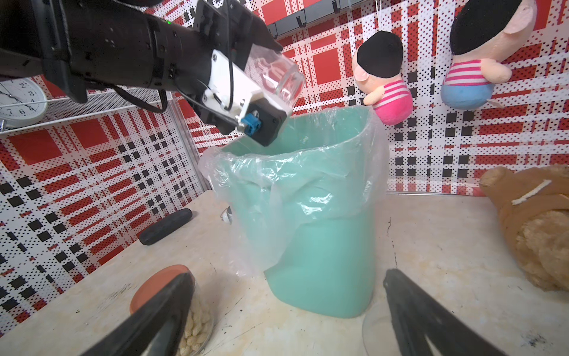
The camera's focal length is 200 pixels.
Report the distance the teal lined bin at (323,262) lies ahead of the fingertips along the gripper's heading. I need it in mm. 117 mm
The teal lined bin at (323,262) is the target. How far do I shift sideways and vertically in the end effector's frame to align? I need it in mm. Right 45 mm; down 116 mm
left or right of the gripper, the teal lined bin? Right
